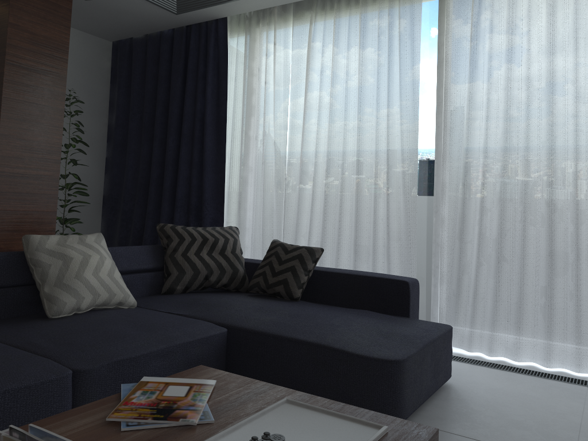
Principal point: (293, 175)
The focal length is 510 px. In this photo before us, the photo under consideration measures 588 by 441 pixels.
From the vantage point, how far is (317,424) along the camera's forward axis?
1256 mm

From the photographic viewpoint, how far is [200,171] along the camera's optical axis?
4.62 meters

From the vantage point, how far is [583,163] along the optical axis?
9.83 ft

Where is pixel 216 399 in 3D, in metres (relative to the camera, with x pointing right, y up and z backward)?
(-0.21, -0.62, -1.40)

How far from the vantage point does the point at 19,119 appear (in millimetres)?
3468

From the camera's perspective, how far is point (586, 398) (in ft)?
8.28

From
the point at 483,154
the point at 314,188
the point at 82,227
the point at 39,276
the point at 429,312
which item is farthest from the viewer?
the point at 82,227

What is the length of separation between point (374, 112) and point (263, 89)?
106 centimetres

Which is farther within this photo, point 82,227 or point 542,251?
point 82,227

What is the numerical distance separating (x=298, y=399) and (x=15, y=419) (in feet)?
2.90

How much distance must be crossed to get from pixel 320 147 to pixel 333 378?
2.15 m

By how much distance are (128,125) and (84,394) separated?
377cm

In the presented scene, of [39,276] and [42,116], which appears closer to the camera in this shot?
[39,276]

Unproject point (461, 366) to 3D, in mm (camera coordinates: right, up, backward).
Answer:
(983, -1120, -2978)

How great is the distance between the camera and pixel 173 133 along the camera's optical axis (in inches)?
187

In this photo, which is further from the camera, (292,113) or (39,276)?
(292,113)

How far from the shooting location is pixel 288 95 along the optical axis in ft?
13.8

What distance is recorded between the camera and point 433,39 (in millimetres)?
3692

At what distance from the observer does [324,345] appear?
2.19 m

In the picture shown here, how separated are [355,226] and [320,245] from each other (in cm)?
33

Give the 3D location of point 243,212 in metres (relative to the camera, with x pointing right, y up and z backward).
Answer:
(-0.43, -0.32, -4.34)

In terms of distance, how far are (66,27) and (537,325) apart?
3.81 metres

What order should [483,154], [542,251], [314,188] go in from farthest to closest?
1. [314,188]
2. [483,154]
3. [542,251]
